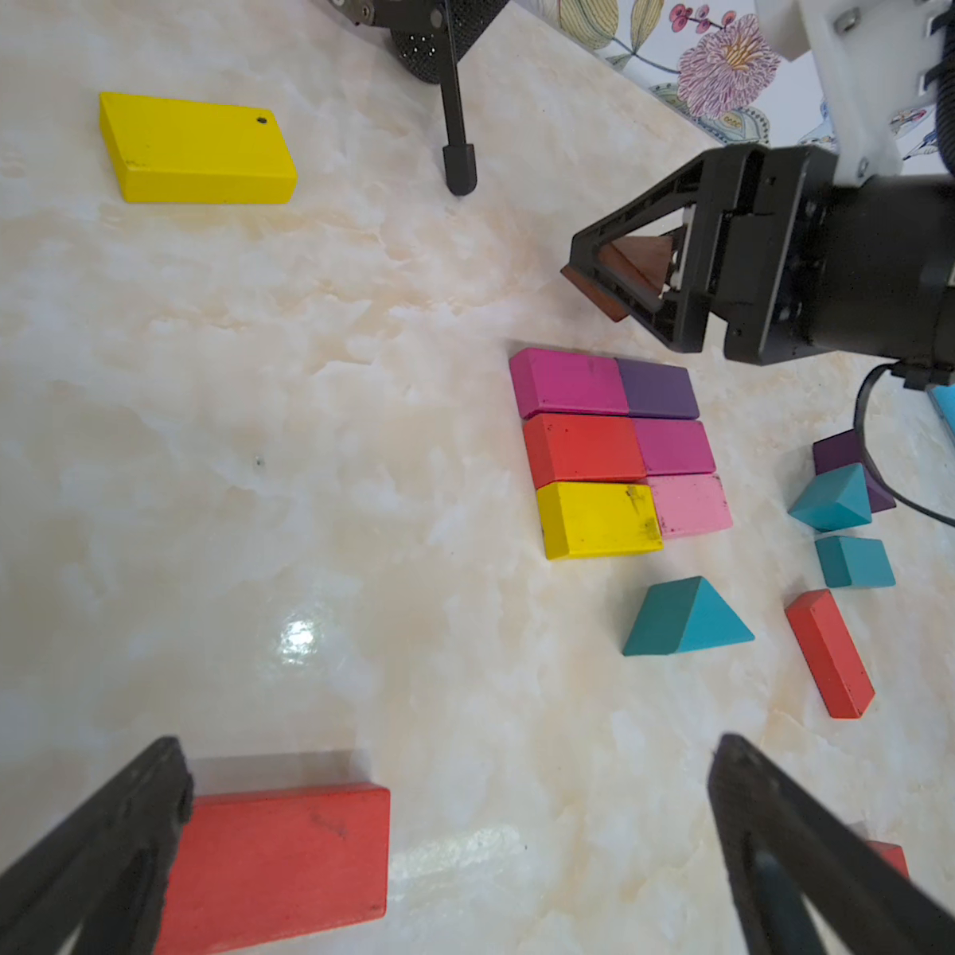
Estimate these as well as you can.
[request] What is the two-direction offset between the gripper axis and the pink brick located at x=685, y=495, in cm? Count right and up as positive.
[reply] 12, -5
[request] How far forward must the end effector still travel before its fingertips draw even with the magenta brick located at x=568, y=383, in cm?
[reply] 18
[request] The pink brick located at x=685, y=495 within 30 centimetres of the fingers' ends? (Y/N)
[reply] Y.
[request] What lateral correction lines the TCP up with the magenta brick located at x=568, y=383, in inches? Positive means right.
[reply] 2
